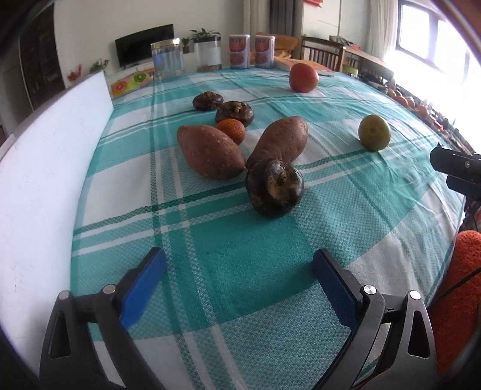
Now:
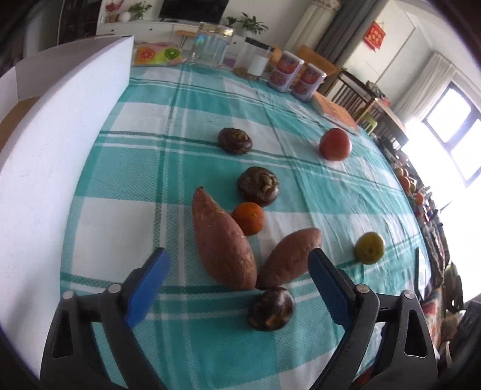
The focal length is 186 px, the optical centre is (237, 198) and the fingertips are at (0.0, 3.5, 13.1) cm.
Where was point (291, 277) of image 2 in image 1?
[282, 150]
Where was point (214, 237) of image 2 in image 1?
[192, 136]
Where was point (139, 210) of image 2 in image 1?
[137, 162]
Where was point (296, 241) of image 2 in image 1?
[274, 124]
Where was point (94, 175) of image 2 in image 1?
[100, 160]
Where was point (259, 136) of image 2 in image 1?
[230, 95]
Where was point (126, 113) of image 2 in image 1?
[117, 122]
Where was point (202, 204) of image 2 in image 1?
[182, 129]
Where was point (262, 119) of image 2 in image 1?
[231, 87]
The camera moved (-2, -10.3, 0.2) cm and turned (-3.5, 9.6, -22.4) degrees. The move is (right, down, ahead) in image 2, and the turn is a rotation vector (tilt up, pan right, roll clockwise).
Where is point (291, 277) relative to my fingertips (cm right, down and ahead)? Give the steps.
Same point in image 1: (282, 150)
Lens distortion: too large to triangulate
Estimated depth ≈ 14.5 cm
Right of the camera ≈ 4.6 cm
Down from the camera ≈ 6.8 cm
Offset = (right, down, depth) - fingertips = (4.6, 6.8, 14.5) - (0.0, 3.5, 13.1) = (4.6, 3.3, 1.4) cm
Would closing now pinch that exact spot? no
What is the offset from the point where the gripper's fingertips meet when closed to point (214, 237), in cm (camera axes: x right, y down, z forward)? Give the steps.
Same point in image 1: (192, 136)
Lens distortion: small
Without the rotation = (192, 136) rotated by (3.5, -9.6, 22.4) degrees = (189, 100)
Disparity in y = 100 - 237 = -137 px
Pixels from centre = 100 - 198 = -98 px
Depth = (focal length · move down - pixels from centre · move ahead) / disparity = (186 · (-10.3) - (-98) · 0.2) / (-137) = (-1915.8 - (-19.6)) / (-137) = -1896.2 / (-137) = 13.8 cm
Right of the camera = (x - centre x) · depth / focal length = (214 - 237) · 13.8 / 186 = -1.7 cm
Down from the camera = (y - centre y) · depth / focal length = (237 - 198) · 13.8 / 186 = 2.9 cm
Offset = (right, down, depth) - fingertips = (-1.7, 2.9, 13.8) - (0.0, 3.5, 13.1) = (-1.7, -0.6, 0.7) cm
Would closing now pinch that exact spot? maybe
